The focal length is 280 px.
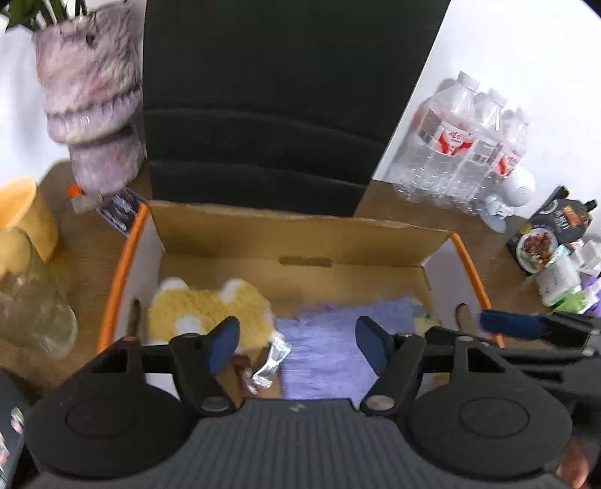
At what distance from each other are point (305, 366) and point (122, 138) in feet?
1.048

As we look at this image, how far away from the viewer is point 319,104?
0.753 ft

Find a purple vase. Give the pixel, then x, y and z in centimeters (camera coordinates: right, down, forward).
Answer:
(90, 94), at (-20.6, -15.6, 18.5)

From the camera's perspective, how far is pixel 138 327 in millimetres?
194

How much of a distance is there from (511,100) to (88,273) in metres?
0.615

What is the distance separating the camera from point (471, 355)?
8.0 cm

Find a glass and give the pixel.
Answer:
(26, 301)

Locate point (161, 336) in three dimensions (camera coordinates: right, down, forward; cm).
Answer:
(-9.7, 5.8, 17.3)

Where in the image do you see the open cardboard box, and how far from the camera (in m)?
[301, 241], 0.276 m

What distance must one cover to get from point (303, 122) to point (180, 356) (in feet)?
0.758

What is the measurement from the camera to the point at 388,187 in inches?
17.17

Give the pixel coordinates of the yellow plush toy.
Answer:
(210,309)

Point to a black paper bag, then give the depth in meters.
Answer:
(271, 98), 0.223 meters

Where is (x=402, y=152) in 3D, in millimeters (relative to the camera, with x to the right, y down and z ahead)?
(157, -156, 394)

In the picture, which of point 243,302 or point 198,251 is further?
point 198,251

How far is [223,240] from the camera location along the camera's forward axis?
0.872 feet

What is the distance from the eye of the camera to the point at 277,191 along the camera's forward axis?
31.4cm

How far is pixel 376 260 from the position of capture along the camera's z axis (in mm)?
314

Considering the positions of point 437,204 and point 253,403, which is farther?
point 437,204

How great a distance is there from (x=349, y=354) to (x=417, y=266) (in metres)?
0.161

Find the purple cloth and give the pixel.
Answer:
[338, 339]

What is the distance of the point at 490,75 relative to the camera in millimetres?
273

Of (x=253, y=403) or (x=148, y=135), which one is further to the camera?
(x=148, y=135)
